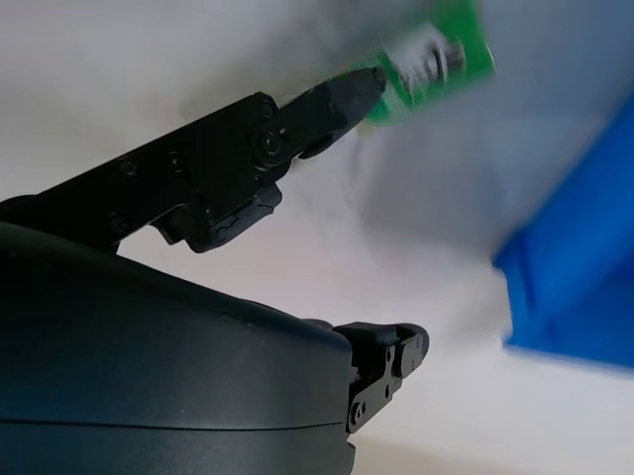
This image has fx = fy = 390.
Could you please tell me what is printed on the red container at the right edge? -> The container is blue, not red.
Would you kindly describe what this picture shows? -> A black robotic gripper with two open fingers is over a pale surface, with a blurry green and white item near one fingertip and a blue object on the right.
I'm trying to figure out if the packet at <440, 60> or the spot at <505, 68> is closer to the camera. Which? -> The packet at <440, 60>.
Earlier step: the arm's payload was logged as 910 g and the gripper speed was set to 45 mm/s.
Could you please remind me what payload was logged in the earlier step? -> 910 g
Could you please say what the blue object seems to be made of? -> It seems to be made of plastic.
